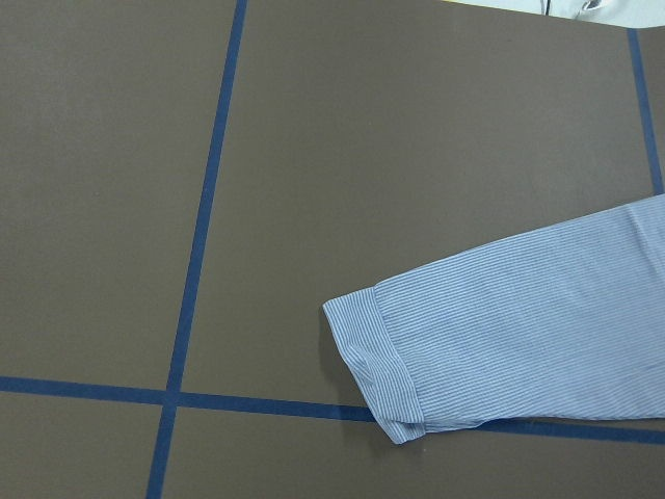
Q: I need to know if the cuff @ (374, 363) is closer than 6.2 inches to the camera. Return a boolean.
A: false
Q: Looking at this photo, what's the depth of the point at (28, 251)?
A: 14.6 inches
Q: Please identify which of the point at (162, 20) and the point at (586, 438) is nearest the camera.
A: the point at (586, 438)
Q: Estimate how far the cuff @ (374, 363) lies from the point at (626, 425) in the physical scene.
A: 8.0 inches
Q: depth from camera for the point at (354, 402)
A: 14.1 inches
